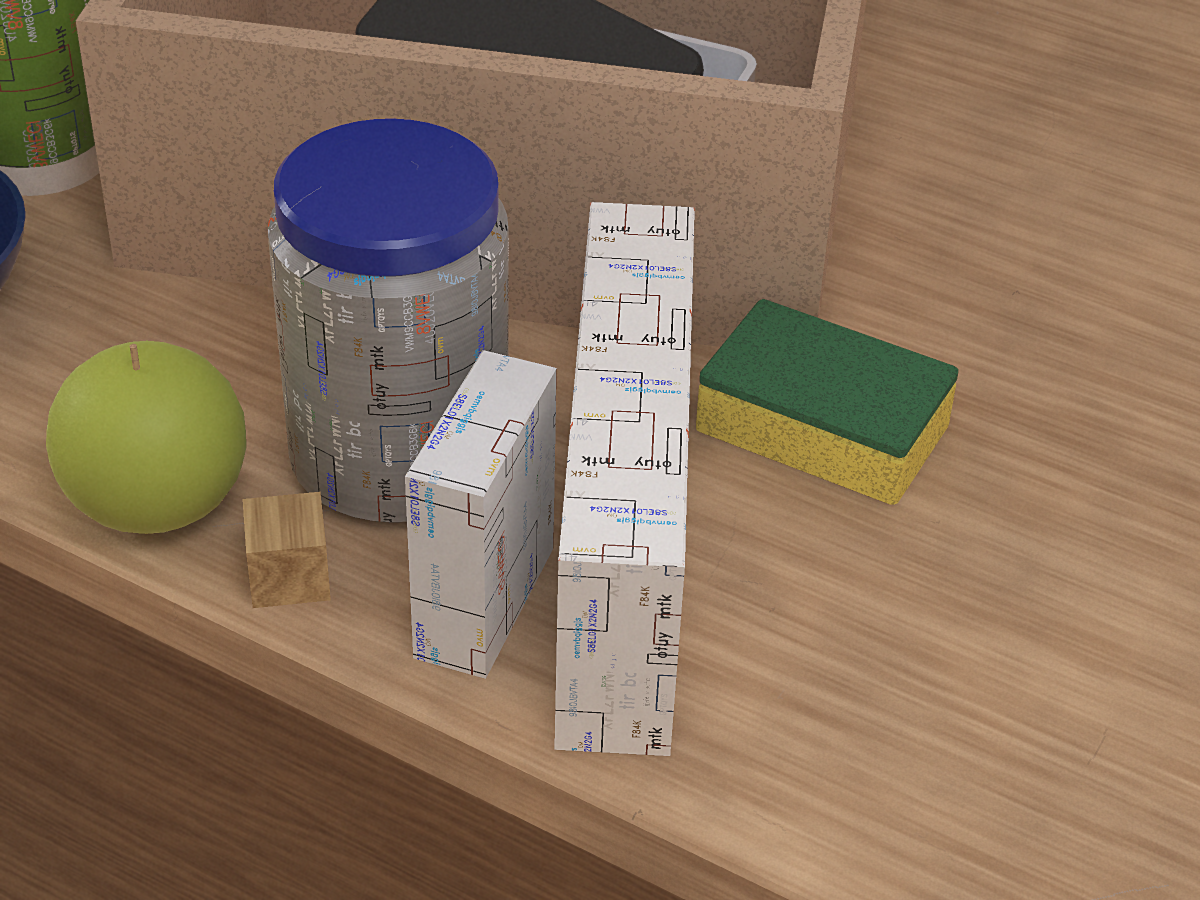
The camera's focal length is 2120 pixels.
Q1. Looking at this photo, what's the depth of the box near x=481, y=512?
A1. That's 68.5 centimeters.

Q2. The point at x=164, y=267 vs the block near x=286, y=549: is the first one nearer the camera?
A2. No.

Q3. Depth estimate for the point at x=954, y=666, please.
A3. 75.0 centimeters.

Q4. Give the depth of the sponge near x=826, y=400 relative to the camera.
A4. I'd say 80.8 centimeters.

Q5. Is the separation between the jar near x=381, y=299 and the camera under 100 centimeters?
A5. Yes.

